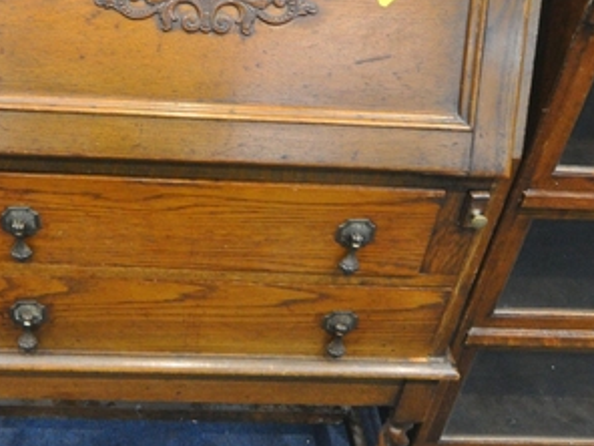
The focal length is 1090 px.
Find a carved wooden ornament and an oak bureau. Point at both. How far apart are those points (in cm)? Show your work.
Carved wooden ornament: at (205, 5), depth ≈ 113.7 cm
Oak bureau: at (185, 79), depth ≈ 114.8 cm
Difference in the image plane ≈ 7.9 cm
Depth difference = 114.8 - 113.7 = 1.1 cm
Distance = sqrt(difference in the image plane^2 + depth difference^2) = sqrt(7.9^2 + 1.1^2) = 8.0 cm
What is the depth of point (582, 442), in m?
1.629
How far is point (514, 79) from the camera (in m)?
1.150
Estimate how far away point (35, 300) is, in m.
1.282
